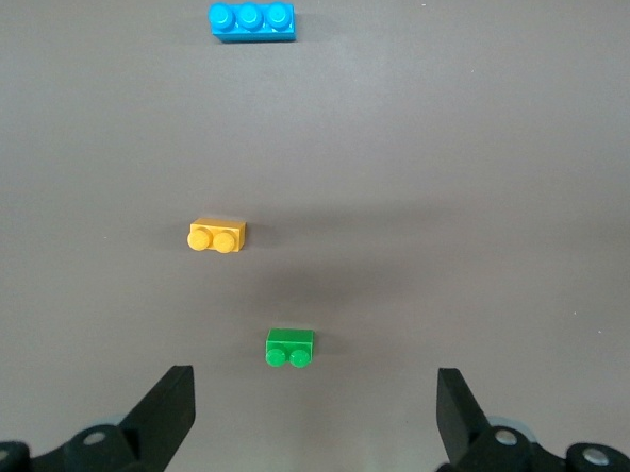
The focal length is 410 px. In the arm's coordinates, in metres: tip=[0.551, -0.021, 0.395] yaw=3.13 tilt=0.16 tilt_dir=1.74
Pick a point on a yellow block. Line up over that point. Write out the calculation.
Yellow block: at (209, 233)
Where the gripper would land: (327, 195)
Offset right in the image ~ -0.150 m
Offset up in the image ~ -0.038 m
Image right, in the arm's axes = (cos(yaw), sin(yaw)) = (cos(3.13), sin(3.13)) = (-1.000, 0.012)
Image up, in the arm's axes = (-sin(yaw), cos(yaw)) = (-0.012, -1.000)
Move = offset right * image right + offset up * image up = -0.150 * (-1.000, 0.012) + (-0.038) * (-0.012, -1.000) = (0.150, 0.036) m
Goal = tip + move = (0.551, -0.021) + (0.150, 0.036) = (0.701, 0.015) m
Distance to move = sqrt(0.150**2 + 0.036**2) = 0.154 m
Lined up already (within 0.02 m)? 0.154 >= 0.02, so no
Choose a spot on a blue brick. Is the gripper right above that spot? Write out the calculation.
Blue brick: at (249, 20)
Where the gripper would land: (327, 195)
Offset right in the image ~ -0.081 m
Offset up in the image ~ 0.209 m
Image right, in the arm's axes = (cos(yaw), sin(yaw)) = (cos(3.13), sin(3.13)) = (-1.000, 0.012)
Image up, in the arm's axes = (-sin(yaw), cos(yaw)) = (-0.012, -1.000)
Move = offset right * image right + offset up * image up = -0.081 * (-1.000, 0.012) + 0.209 * (-0.012, -1.000) = (0.078, -0.210) m
Goal = tip + move = (0.551, -0.021) + (0.078, -0.210) = (0.629, -0.231) m
Distance to move = sqrt(0.078**2 + (-0.210)**2) = 0.224 m
Lined up (within 0.02 m)? 0.224 >= 0.02, so no
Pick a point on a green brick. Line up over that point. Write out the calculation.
Green brick: at (289, 344)
Where the gripper would land: (327, 195)
Offset right in the image ~ -0.056 m
Offset up in the image ~ -0.198 m
Image right, in the arm's axes = (cos(yaw), sin(yaw)) = (cos(3.13), sin(3.13)) = (-1.000, 0.012)
Image up, in the arm's axes = (-sin(yaw), cos(yaw)) = (-0.012, -1.000)
Move = offset right * image right + offset up * image up = -0.056 * (-1.000, 0.012) + (-0.198) * (-0.012, -1.000) = (0.058, 0.197) m
Goal = tip + move = (0.551, -0.021) + (0.058, 0.197) = (0.609, 0.176) m
Distance to move = sqrt(0.058**2 + 0.197**2) = 0.205 m
Lined up already (within 0.02 m)? 0.205 >= 0.02, so no
